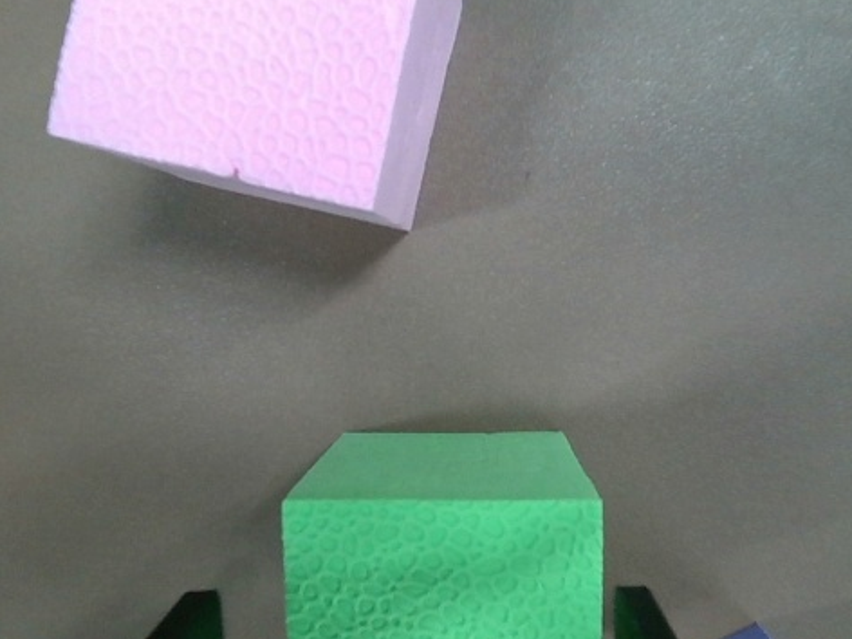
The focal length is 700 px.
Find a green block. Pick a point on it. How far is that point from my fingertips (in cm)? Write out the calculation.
Where the fingertips would meet: pixel (418, 603), depth ≈ 16.4 cm
Green block: pixel (446, 553), depth ≈ 12.9 cm
Ahead = object depth - fingertip depth = 12.9 - 16.4 = -3.5 cm
Right of the fingertips ≈ 0.8 cm
Down from the fingertips ≈ -2.2 cm
Distance = √(ahead² + right² + down²) = √((-3.5)² + 0.8² + (-2.2)²) = 4.2 cm
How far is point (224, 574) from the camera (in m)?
0.196
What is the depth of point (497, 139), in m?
0.183
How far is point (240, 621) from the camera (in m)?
0.197
